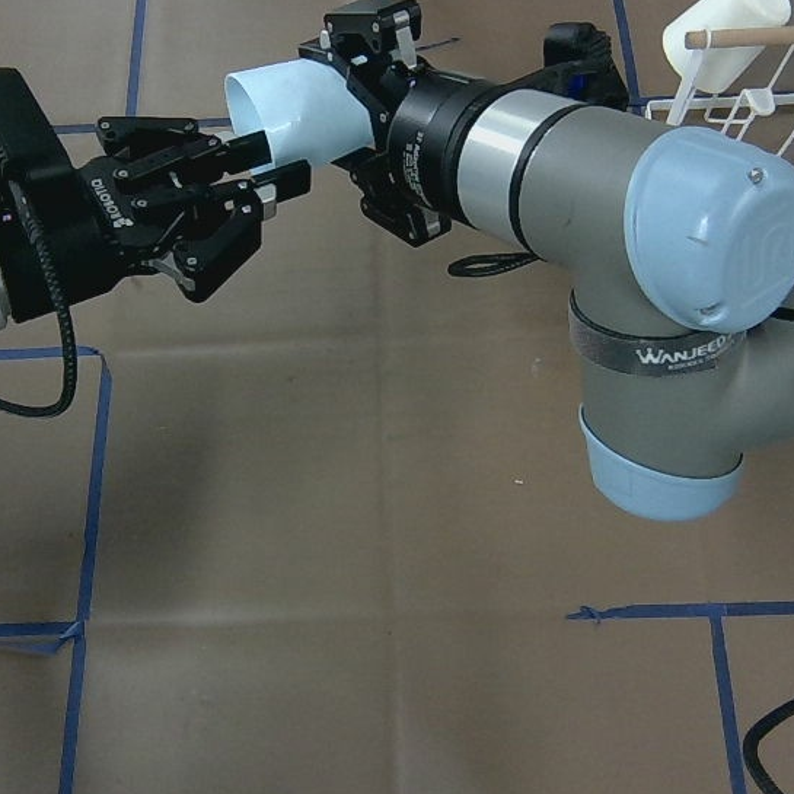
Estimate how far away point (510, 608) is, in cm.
78.2
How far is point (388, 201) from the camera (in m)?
0.641
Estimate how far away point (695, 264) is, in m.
0.392
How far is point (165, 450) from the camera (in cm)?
85.8
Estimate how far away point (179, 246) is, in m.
0.542
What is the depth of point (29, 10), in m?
1.069
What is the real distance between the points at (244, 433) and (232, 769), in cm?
26.4
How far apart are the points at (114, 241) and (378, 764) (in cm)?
43.6
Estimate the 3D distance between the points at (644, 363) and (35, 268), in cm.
30.1
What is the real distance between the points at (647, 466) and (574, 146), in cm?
15.6
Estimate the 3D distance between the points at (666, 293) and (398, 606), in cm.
44.9
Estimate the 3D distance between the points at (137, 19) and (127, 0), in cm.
3.1
